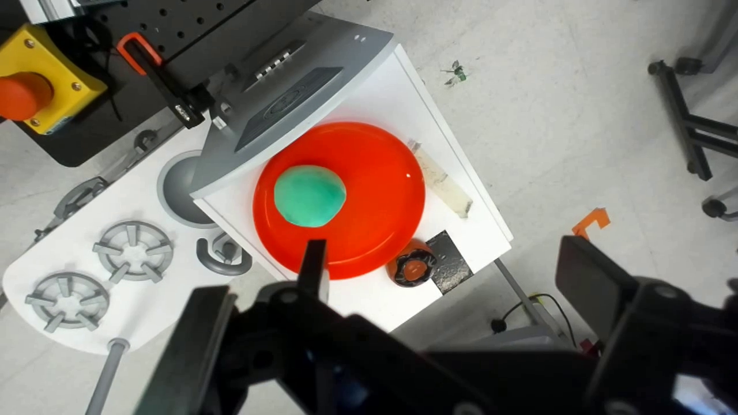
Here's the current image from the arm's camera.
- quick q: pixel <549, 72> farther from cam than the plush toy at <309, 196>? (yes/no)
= Yes
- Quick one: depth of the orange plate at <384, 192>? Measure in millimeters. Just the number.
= 464
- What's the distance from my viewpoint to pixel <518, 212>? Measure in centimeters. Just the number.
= 154.5
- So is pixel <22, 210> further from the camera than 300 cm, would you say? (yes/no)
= No
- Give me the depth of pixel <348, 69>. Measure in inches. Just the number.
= 15.6
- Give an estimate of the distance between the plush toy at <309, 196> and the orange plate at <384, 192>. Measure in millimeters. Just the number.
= 103
